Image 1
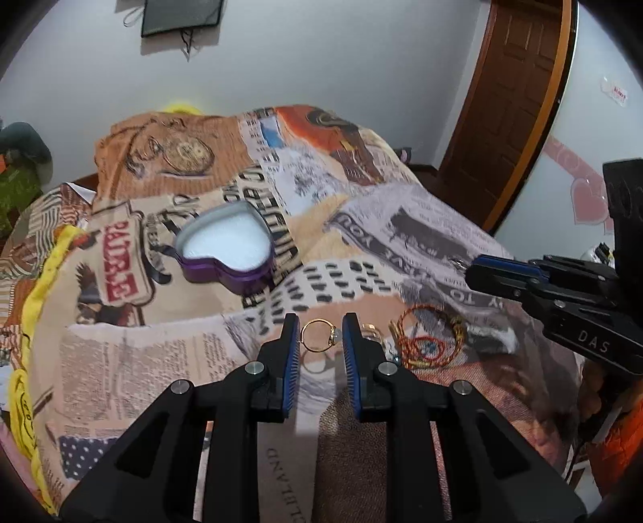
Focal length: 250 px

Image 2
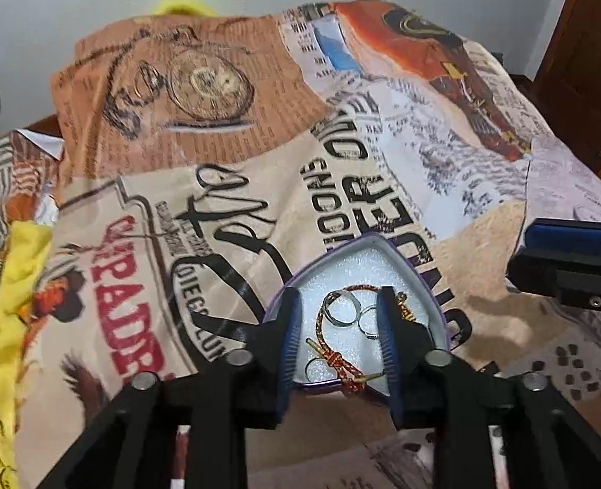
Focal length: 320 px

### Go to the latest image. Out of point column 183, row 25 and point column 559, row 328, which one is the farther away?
The farther one is point column 183, row 25.

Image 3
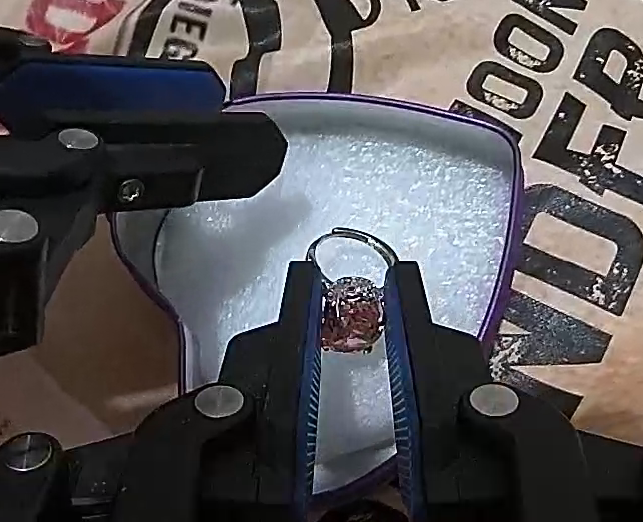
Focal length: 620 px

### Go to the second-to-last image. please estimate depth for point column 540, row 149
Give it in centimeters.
Around 30 cm.

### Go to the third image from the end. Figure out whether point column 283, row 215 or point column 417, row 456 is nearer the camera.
Point column 417, row 456 is closer to the camera.

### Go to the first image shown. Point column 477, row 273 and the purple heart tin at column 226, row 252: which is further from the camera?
The purple heart tin at column 226, row 252 is deeper.

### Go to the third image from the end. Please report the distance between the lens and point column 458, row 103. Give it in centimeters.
Its depth is about 156 cm.

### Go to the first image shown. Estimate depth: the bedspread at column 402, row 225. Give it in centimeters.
Looks like 31 cm.

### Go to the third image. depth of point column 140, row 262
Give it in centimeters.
Its depth is about 15 cm.

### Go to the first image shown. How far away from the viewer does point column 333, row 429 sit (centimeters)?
Point column 333, row 429 sits about 11 cm away.

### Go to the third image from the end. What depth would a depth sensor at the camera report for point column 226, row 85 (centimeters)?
Around 99 cm.

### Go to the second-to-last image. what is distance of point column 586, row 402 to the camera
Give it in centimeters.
It's 11 cm away.

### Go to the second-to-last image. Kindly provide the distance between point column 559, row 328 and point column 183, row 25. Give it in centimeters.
I'd say 60 cm.

